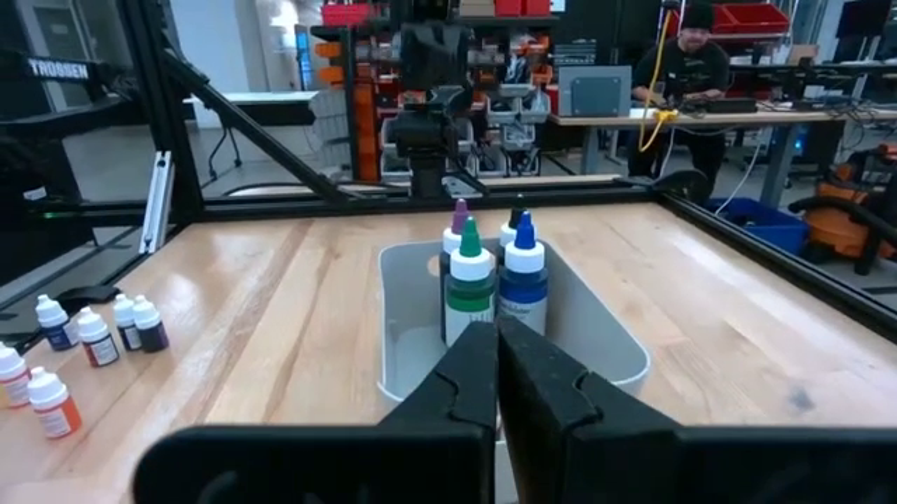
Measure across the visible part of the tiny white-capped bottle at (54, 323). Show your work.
True size ~ 4.7 cm
Edges: (38, 298), (69, 347)
Apparent size = sqrt((69 - 38)**2 + (347 - 298)**2) = 58 px
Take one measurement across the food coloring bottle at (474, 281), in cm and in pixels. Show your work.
True size ~ 3.3 cm
Edges: (446, 281), (494, 281)
Apparent size = 494 - 446 = 48 px
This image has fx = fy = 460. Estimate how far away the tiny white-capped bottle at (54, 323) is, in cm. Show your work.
Distance = focal length * true size / apparent size = 460 * 4.7 / 58 = 37.3 cm
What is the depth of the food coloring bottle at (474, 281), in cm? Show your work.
Distance = focal length * true size / apparent size = 460 * 3.3 / 48 = 31.6 cm
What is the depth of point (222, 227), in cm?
65.3
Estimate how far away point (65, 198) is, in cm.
69.3
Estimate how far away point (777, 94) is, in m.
3.176
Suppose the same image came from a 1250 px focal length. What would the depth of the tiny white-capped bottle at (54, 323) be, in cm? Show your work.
Distance = focal length * true size / apparent size = 1250 * 4.7 / 58 = 101.3 cm
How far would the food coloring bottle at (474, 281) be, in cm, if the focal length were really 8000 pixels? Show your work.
Distance = focal length * true size / apparent size = 8000 * 3.3 / 48 = 550.0 cm
